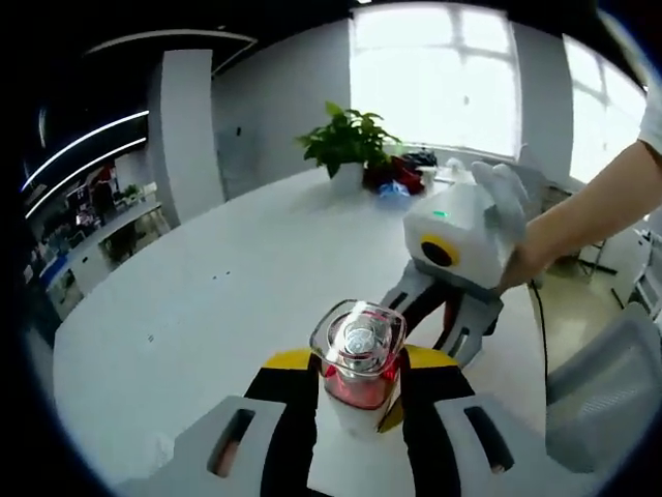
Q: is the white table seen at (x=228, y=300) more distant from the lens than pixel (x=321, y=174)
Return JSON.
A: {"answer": false}
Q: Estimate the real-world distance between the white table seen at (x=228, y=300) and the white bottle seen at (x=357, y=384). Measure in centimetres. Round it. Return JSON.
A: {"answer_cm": 34}
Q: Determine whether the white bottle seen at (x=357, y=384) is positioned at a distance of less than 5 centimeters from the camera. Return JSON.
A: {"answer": false}
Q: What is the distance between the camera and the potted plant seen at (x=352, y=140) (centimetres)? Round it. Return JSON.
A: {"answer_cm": 72}
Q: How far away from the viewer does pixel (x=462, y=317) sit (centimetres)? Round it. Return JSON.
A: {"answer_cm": 14}
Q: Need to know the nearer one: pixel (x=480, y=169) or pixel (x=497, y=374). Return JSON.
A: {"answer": "pixel (x=480, y=169)"}
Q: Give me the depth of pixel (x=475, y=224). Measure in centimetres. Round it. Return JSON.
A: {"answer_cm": 11}
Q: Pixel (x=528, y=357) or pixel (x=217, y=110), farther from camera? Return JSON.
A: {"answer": "pixel (x=217, y=110)"}
